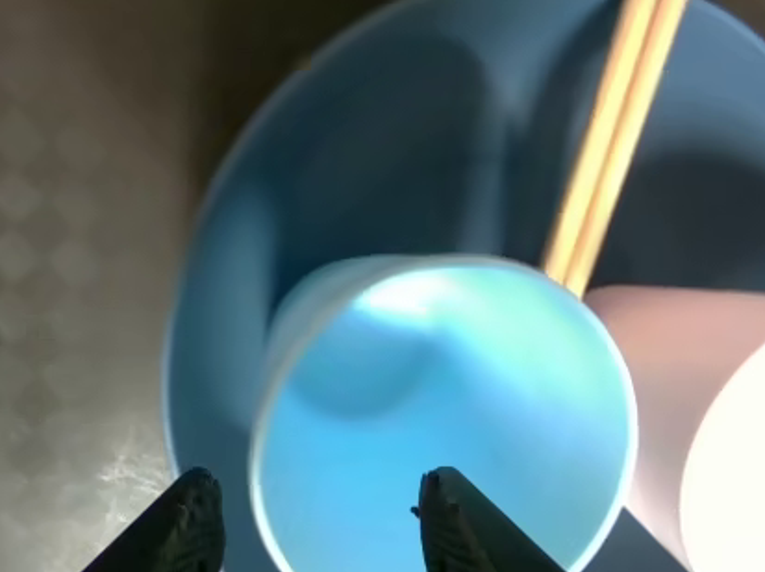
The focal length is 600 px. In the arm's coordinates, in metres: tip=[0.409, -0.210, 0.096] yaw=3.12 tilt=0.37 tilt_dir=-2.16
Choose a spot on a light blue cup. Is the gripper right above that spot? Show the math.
Light blue cup: at (439, 413)
Going straight down, the gripper lands at: (259, 375)
Error right in the image ≈ 0.049 m
Error up in the image ≈ -0.013 m
Image right, in the arm's axes = (cos(yaw), sin(yaw)) = (cos(3.12), sin(3.12)) = (-1.000, 0.022)
Image up, in the arm's axes = (-sin(yaw), cos(yaw)) = (-0.022, -1.000)
Move = error right · image right + error up · image up = 0.049 · (-1.000, 0.022) + (-0.013) · (-0.022, -1.000) = (-0.049, 0.014) m
Target = tip + move = (0.409, -0.210) + (-0.049, 0.014) = (0.360, -0.196) m
Distance to move = √((-0.049)² + 0.014²) = 0.051 m
Lined up (within 0.02 m)? 0.051 ≥ 0.02, so no
